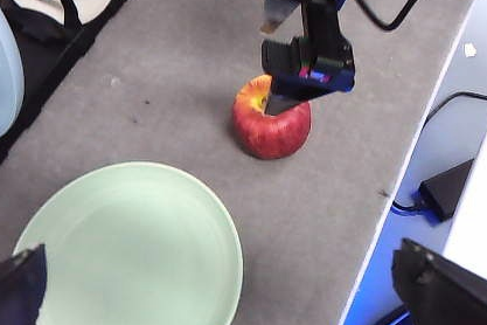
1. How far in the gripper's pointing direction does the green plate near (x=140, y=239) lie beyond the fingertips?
around 0.304 m
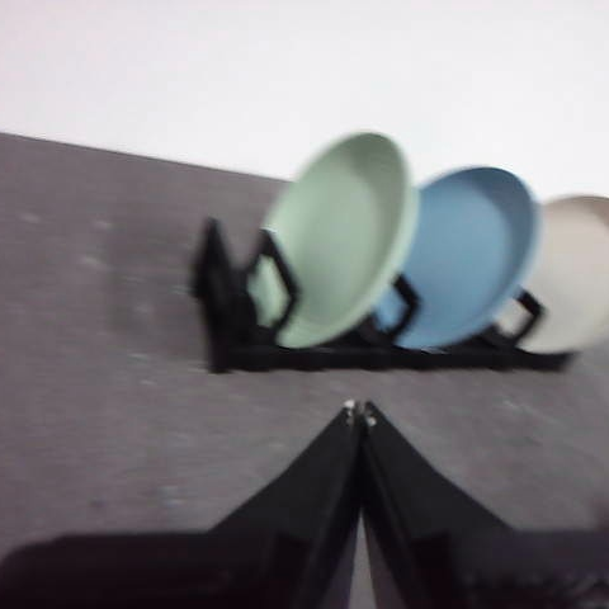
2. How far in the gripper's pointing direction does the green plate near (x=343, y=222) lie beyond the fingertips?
around 0.401 m
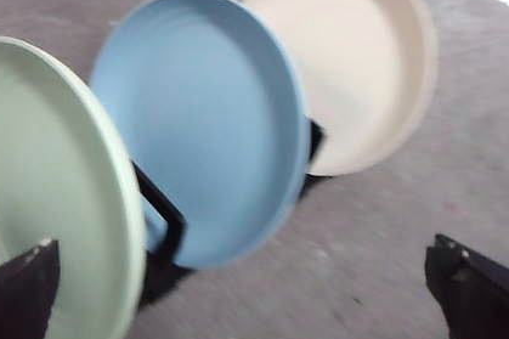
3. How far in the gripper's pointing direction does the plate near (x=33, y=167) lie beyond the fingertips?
around 0.218 m
